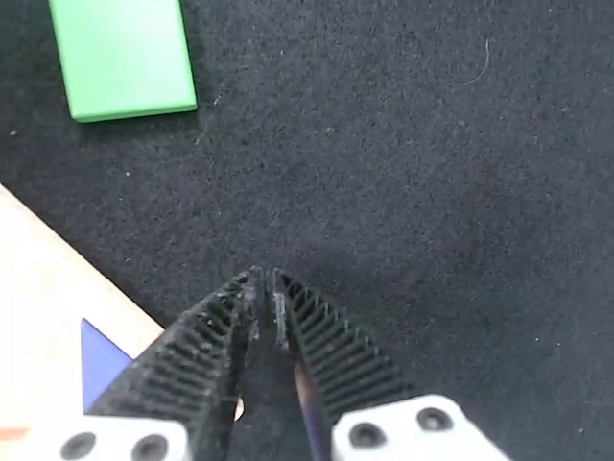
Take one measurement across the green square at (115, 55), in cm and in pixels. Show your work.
Real size ~ 3.6 cm
Endpoints: (60, 62), (187, 48)
Size in the image = sqrt((187 - 60)**2 + (62 - 48)**2) = 128 px
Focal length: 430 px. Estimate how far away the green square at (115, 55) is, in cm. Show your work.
Distance from the camera = focal length * real size / size in the image = 430 * 3.6 / 128 = 12.1 cm
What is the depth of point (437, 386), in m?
0.168
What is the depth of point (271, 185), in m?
0.149
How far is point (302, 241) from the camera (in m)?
0.153
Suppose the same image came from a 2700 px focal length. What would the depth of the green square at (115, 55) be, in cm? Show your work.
Distance from the camera = focal length * real size / size in the image = 2700 * 3.6 / 128 = 75.9 cm
